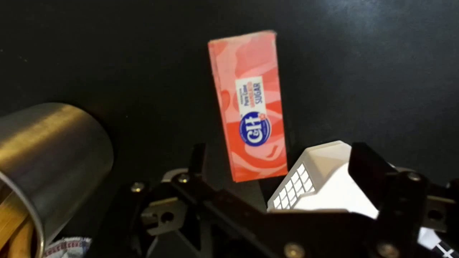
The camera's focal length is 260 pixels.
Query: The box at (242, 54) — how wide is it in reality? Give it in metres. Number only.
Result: 0.04
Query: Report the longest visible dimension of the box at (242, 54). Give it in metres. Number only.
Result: 0.10
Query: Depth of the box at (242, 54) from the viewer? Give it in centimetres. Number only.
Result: 16
